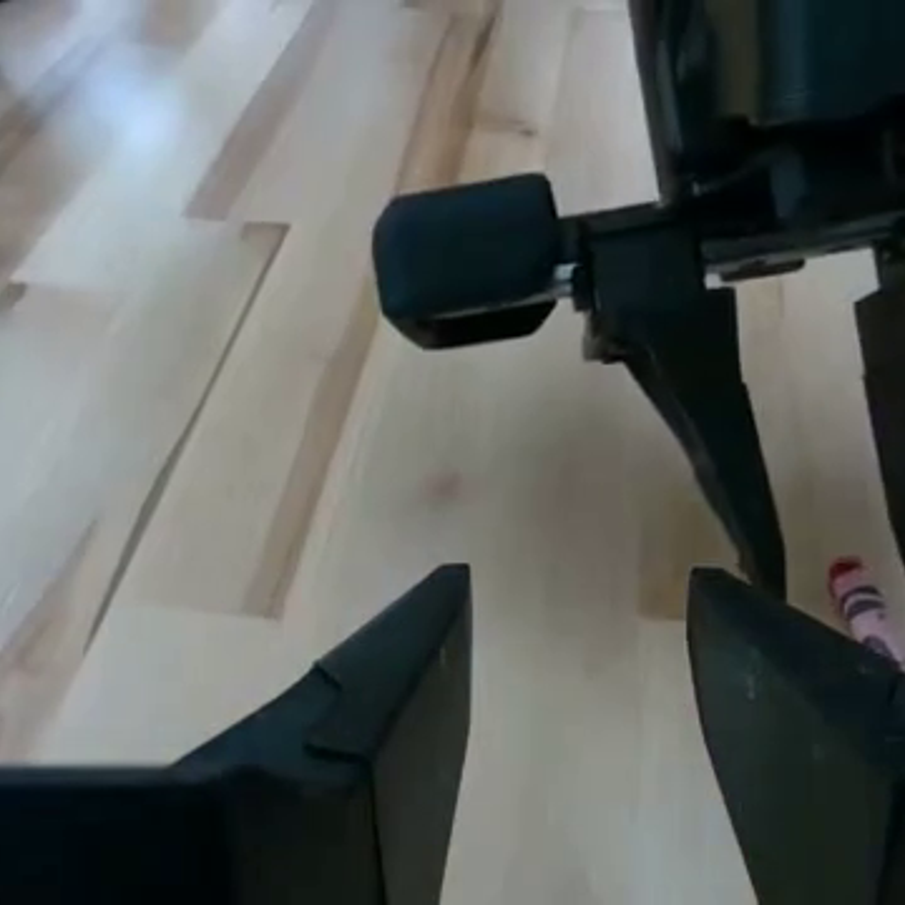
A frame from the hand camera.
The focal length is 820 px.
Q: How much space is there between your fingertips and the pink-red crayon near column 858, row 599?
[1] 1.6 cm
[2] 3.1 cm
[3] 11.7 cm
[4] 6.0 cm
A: 3
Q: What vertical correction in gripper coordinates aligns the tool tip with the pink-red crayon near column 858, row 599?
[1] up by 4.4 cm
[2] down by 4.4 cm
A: 2
